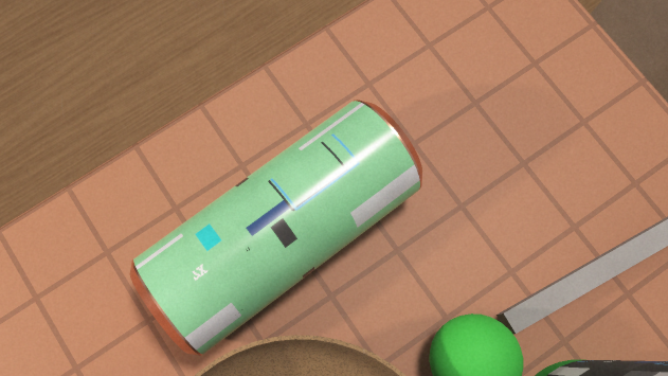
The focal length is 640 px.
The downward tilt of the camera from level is 75°.
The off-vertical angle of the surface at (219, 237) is 77°.
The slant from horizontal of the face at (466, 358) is 25°.
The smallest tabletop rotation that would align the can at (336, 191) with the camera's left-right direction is 38°.
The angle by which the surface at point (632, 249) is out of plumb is 90°.
